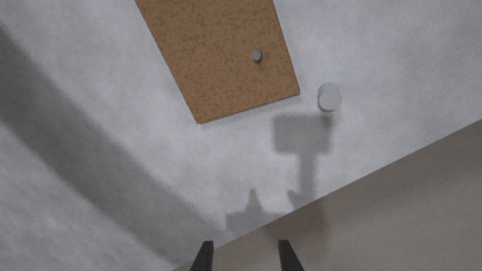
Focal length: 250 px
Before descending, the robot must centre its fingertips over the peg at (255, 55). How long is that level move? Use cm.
7.4 centimeters.
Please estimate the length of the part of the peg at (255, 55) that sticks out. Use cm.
0.9 centimeters.
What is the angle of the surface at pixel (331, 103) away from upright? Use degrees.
90 degrees.
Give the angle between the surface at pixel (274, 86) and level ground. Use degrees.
0 degrees.
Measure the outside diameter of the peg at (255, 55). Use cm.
0.7 centimeters.
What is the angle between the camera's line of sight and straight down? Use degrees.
31 degrees.
